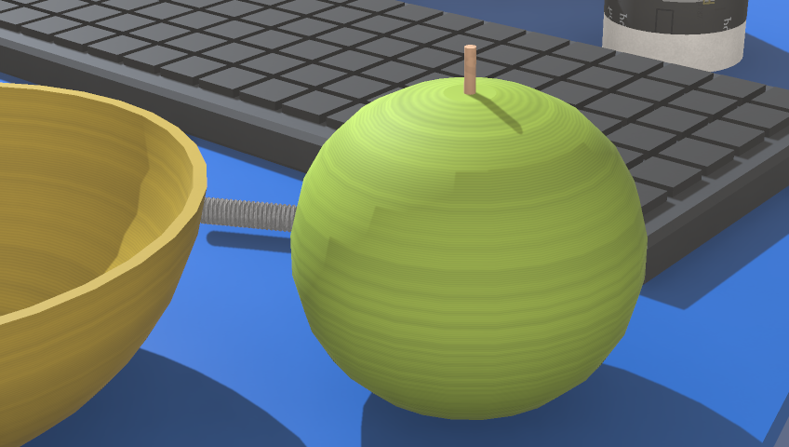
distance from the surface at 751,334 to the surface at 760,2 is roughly 0.293 metres
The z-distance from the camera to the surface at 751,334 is 0.364 metres.
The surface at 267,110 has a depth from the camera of 0.471 metres.
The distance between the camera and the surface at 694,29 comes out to 0.534 metres.
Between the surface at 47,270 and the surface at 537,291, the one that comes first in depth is the surface at 537,291.
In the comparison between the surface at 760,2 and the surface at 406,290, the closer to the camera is the surface at 406,290.
